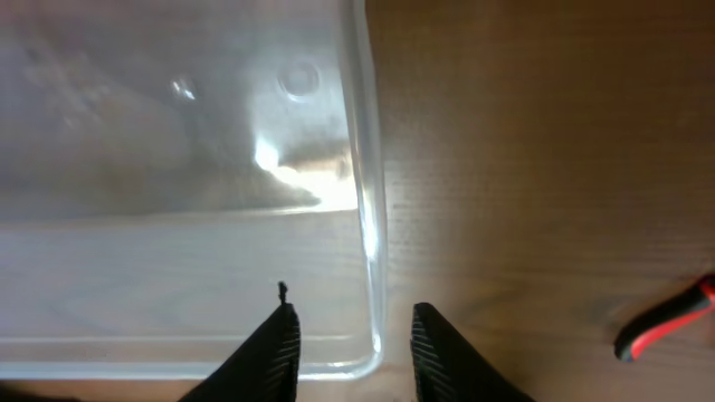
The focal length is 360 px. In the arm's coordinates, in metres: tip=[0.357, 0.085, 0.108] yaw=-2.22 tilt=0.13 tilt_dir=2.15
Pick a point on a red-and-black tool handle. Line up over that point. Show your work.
Red-and-black tool handle: pixel (668, 322)
Going straight down, the gripper lands at: (365, 147)
Offset right in the image ≈ 0.207 m
Offset up in the image ≈ -0.117 m
Image right, in the arm's axes = (cos(yaw), sin(yaw)) = (cos(-2.22), sin(-2.22)) = (-0.605, -0.797)
Image up, in the arm's axes = (-sin(yaw), cos(yaw)) = (0.797, -0.605)
Move = offset right × image right + offset up × image up = 0.207 × (-0.605, -0.797) + (-0.117) × (0.797, -0.605) = (-0.218, -0.094) m
New position = tip + move = (0.357, 0.085) + (-0.218, -0.094) = (0.139, -0.009) m
Length of the move = √((-0.218)² + (-0.094)²) = 0.237 m
Lined up before the move (within 0.02 m)? 0.237 ≥ 0.02, so no
